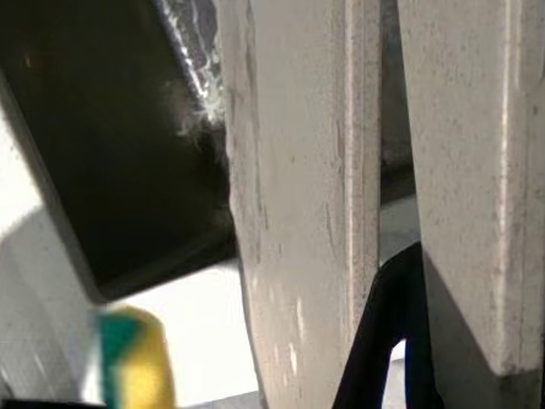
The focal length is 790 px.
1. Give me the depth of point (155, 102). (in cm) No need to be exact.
79 cm
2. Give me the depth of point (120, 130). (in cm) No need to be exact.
76 cm
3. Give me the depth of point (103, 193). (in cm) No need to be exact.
72 cm
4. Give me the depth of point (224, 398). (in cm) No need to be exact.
63 cm
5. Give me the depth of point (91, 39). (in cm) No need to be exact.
76 cm
